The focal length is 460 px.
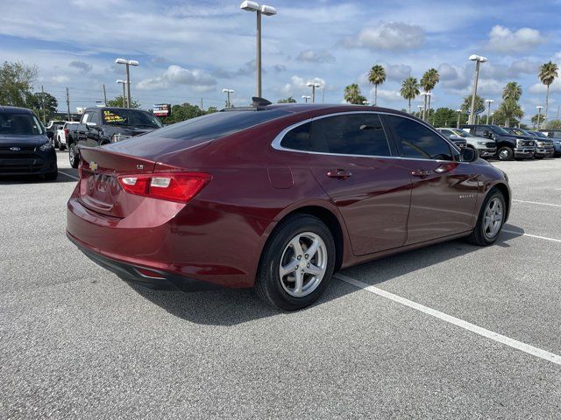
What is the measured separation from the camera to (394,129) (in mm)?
4383

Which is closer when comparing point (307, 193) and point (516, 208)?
point (307, 193)

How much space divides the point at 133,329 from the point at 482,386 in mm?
2259

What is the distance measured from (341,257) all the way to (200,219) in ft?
4.68

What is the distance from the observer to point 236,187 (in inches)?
121

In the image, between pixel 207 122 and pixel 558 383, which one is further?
pixel 207 122

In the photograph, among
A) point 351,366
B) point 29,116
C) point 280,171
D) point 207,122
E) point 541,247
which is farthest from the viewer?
point 29,116

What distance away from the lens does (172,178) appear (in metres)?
2.94

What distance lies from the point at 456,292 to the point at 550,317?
0.74 metres

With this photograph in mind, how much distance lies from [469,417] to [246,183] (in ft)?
6.23

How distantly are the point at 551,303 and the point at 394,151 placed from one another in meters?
1.87

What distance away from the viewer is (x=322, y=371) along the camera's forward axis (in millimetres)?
2713

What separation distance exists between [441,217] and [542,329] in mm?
1665

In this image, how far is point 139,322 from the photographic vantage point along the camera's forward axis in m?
3.29

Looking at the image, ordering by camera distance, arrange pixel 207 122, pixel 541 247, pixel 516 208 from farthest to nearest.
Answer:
1. pixel 516 208
2. pixel 541 247
3. pixel 207 122

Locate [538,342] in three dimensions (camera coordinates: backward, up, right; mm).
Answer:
(-3150, -918, 1784)

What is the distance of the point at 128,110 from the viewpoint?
1216 centimetres

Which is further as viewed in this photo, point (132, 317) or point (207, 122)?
point (207, 122)

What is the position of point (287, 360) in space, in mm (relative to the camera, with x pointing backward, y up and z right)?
(-2820, -936, 46)

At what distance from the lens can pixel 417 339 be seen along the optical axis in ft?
10.3

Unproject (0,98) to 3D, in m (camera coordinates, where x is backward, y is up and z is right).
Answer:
(-49.50, 12.14, -30.42)

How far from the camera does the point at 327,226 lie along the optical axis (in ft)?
12.4

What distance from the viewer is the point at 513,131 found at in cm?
2594
